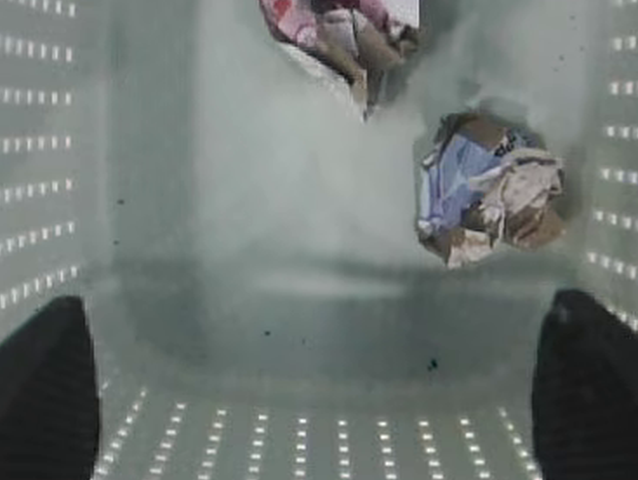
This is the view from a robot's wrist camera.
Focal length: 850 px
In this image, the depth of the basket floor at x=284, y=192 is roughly nine inches.
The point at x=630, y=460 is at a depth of four inches.
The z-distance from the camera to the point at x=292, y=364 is nine inches.
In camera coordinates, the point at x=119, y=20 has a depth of eight inches.
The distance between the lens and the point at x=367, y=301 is nine inches.
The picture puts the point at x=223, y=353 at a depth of nine inches.
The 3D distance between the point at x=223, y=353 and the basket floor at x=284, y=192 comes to two inches.
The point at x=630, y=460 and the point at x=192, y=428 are five inches apart.
